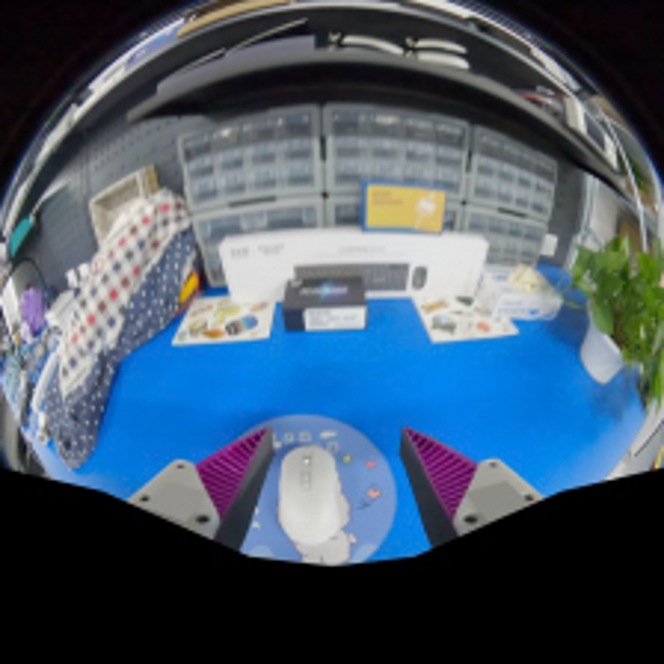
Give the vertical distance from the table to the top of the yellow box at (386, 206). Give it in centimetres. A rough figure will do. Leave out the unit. 22
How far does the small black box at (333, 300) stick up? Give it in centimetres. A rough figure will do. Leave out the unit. 5
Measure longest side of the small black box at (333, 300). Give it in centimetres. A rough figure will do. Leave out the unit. 14
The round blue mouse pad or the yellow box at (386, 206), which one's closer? round blue mouse pad
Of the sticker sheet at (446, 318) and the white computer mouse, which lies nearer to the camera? white computer mouse
